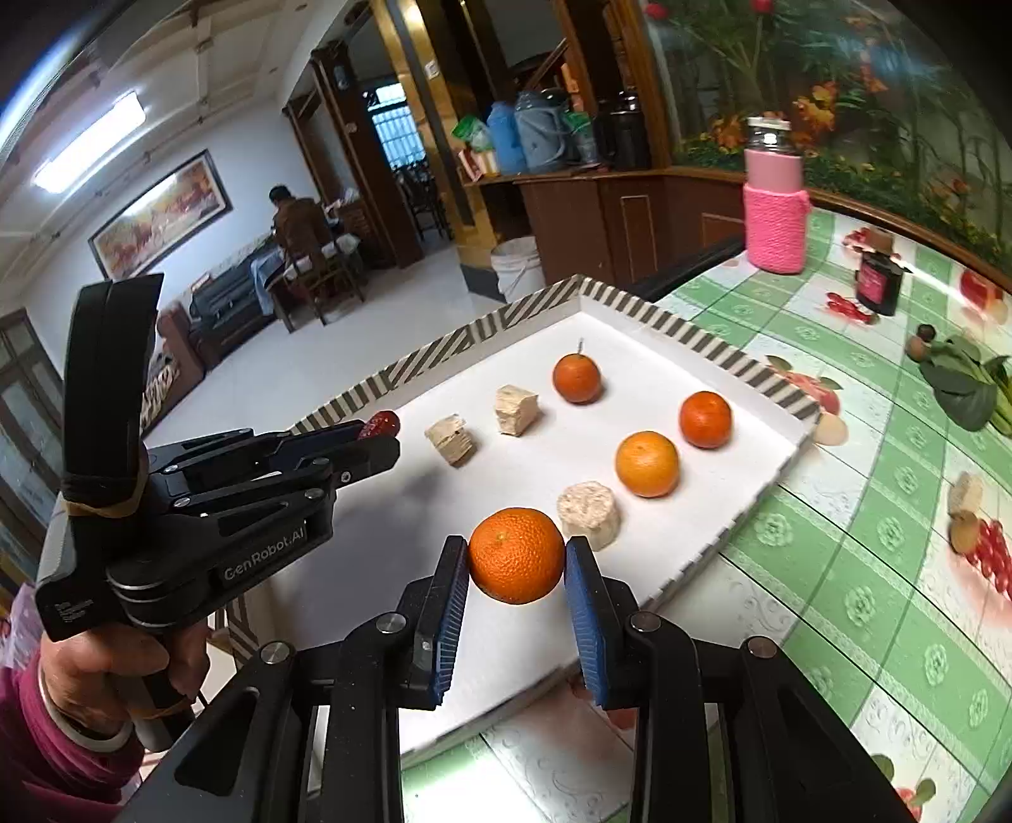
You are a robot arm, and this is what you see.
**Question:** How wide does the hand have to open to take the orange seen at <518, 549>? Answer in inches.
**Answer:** 1.1in.

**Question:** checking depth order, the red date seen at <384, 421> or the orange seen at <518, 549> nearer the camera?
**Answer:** The orange.

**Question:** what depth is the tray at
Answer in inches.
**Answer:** 8.7in.

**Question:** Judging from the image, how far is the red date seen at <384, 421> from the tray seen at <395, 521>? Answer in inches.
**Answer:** 2.5in.

